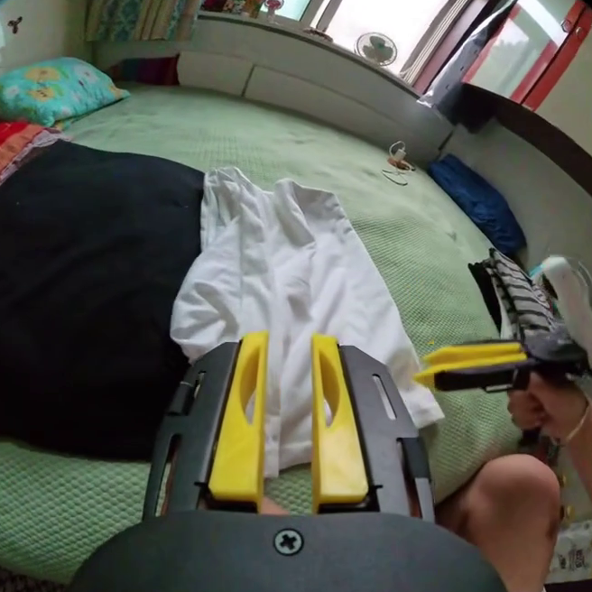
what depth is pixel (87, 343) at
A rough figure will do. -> 0.17 m
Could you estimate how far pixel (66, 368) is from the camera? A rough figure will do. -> 0.16 m
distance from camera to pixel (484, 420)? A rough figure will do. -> 0.34 m
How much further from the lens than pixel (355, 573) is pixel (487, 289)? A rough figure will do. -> 0.58 m
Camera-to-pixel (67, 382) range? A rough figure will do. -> 0.15 m
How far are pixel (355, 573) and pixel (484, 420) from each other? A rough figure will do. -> 0.47 m
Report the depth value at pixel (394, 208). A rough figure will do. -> 0.74 m
